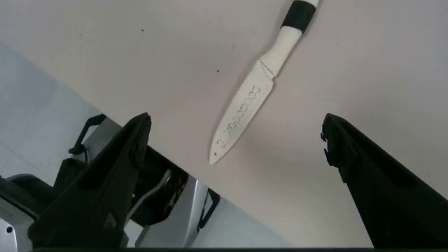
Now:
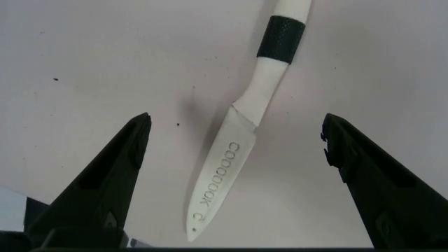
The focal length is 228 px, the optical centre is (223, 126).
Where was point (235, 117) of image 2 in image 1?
[260, 67]
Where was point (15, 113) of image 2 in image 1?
[109, 49]
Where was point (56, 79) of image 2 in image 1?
[142, 30]
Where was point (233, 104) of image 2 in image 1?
[259, 58]
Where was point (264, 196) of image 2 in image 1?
[274, 136]
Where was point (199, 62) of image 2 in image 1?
[240, 27]
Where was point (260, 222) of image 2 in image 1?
[269, 160]
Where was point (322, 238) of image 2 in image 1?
[319, 183]
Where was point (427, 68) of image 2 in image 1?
[410, 50]
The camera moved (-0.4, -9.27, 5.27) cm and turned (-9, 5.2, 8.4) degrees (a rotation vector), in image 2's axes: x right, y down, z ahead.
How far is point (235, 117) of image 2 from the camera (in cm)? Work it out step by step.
Match in image 1: (260, 67)
Lens distortion: small
With the camera's turn undone = (260, 67) rotated by (9, -5.2, -8.4) degrees = (228, 24)
Shift in y = 24 - 117 = -93 px
Pixels from centre = 24 - 126 = -102 px
Depth = (focal length * move down - pixels from centre * move ahead) / shift = (228 * (-9.27) - (-102) * 5.27) / (-93) = (-2113.56 - (-537.54)) / (-93) = -1576.02 / (-93) = 16.9 cm
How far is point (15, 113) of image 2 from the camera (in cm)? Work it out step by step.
Match in image 1: (109, 49)
Lens distortion: small
With the camera's turn undone = (109, 49) rotated by (9, -5.2, -8.4) degrees = (59, 23)
Shift in y = 23 - 113 = -90 px
Pixels from centre = 23 - 126 = -103 px
Depth = (focal length * move down - pixels from centre * move ahead) / shift = (228 * (-9.27) - (-103) * 5.27) / (-90) = (-2113.56 - (-542.81)) / (-90) = -1570.75 / (-90) = 17.5 cm
